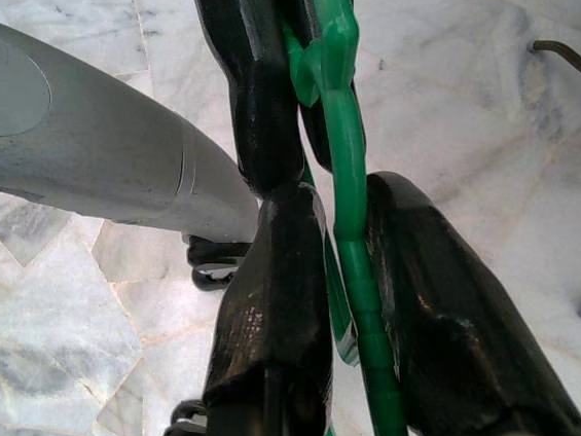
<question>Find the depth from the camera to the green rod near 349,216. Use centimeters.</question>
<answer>7.7 centimeters</answer>
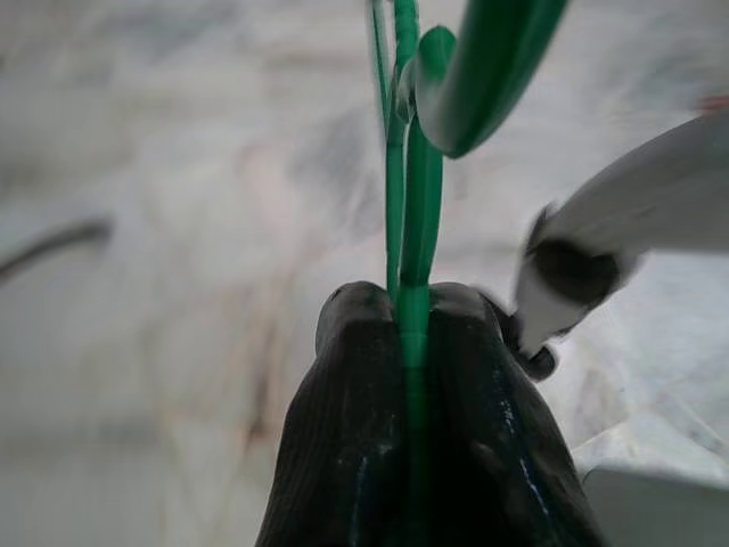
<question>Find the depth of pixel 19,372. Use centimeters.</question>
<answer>79.2 centimeters</answer>
